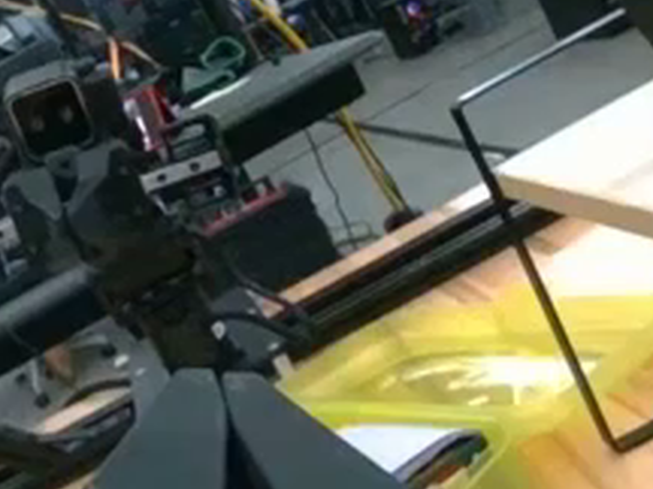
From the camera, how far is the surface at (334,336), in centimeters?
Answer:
77.1 cm
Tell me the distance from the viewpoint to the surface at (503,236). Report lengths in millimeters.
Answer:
794 mm
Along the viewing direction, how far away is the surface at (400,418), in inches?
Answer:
21.4 in
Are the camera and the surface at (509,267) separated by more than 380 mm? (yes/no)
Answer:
yes
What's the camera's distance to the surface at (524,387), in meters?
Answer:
0.571 m
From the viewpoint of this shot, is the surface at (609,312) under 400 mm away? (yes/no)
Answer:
no
